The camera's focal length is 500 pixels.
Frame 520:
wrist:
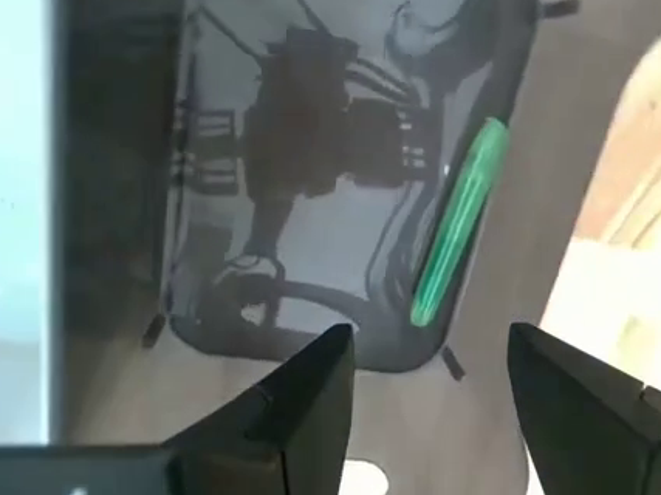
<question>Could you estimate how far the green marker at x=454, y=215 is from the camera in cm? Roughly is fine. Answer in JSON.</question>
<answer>{"estimate_cm": 19}</answer>
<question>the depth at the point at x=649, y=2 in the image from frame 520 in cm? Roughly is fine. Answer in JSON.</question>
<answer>{"estimate_cm": 18}</answer>
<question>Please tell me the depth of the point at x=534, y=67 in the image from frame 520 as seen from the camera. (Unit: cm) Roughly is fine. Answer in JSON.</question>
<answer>{"estimate_cm": 19}</answer>
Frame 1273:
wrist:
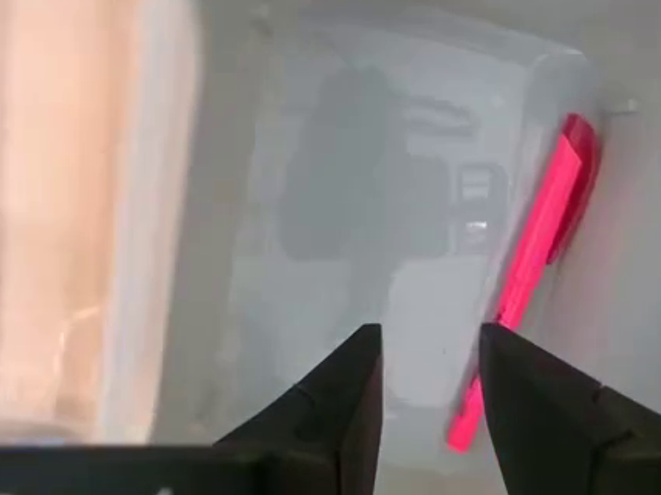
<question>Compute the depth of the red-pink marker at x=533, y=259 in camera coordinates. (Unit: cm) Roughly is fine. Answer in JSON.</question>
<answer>{"estimate_cm": 18}</answer>
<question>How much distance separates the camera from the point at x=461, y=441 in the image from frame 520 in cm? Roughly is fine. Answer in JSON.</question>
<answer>{"estimate_cm": 18}</answer>
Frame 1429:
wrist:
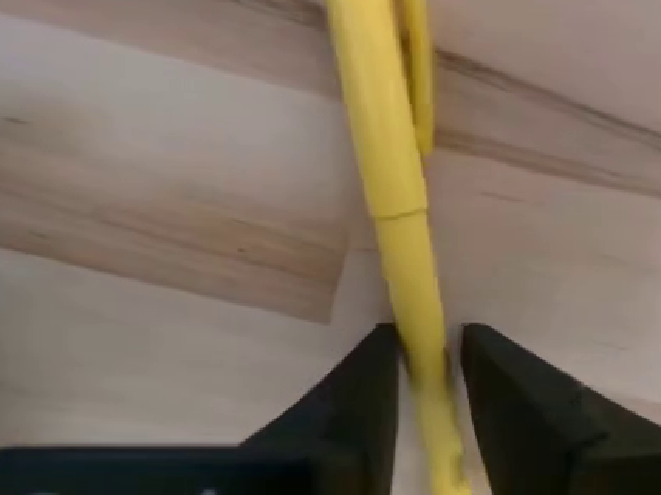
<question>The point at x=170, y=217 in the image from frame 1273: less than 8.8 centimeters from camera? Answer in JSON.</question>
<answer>{"estimate": false}</answer>
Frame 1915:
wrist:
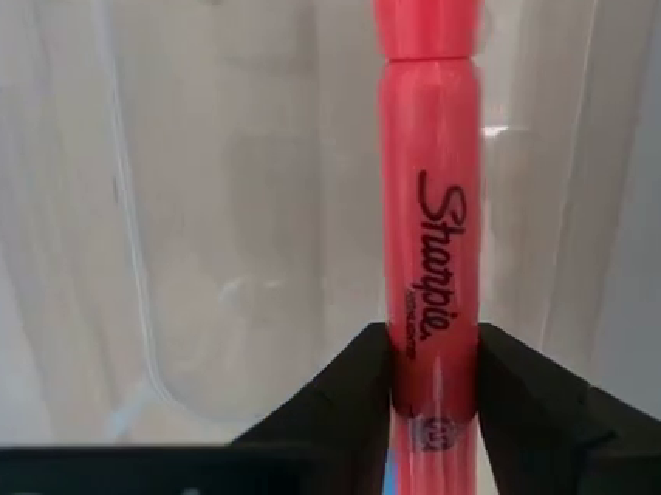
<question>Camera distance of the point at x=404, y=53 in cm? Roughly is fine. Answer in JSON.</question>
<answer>{"estimate_cm": 8}</answer>
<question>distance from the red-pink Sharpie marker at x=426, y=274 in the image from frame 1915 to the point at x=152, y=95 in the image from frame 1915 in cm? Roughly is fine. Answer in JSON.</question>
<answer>{"estimate_cm": 9}</answer>
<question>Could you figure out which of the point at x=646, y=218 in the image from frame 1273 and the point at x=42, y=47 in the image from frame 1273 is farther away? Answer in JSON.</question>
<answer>{"estimate": "point at x=42, y=47 in the image from frame 1273"}</answer>
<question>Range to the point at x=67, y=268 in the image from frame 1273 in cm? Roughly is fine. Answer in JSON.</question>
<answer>{"estimate_cm": 20}</answer>
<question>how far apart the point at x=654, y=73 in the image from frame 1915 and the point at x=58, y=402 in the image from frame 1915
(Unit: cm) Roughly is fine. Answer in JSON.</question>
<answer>{"estimate_cm": 19}</answer>
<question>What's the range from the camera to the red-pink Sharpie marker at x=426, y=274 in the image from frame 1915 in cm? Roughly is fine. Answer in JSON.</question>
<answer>{"estimate_cm": 8}</answer>
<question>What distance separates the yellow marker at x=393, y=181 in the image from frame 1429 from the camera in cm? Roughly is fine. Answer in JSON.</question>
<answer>{"estimate_cm": 9}</answer>
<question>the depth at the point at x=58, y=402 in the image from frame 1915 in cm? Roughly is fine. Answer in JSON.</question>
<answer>{"estimate_cm": 17}</answer>
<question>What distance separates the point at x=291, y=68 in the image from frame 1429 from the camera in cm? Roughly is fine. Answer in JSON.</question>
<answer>{"estimate_cm": 10}</answer>
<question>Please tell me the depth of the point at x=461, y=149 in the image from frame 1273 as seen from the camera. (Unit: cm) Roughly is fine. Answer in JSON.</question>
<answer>{"estimate_cm": 18}</answer>
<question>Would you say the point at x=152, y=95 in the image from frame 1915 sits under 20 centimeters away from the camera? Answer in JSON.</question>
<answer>{"estimate": true}</answer>
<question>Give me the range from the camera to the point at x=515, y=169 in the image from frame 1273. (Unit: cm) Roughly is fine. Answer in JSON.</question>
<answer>{"estimate_cm": 18}</answer>
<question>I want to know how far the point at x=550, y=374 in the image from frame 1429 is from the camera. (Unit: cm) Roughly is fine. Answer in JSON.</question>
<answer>{"estimate_cm": 7}</answer>
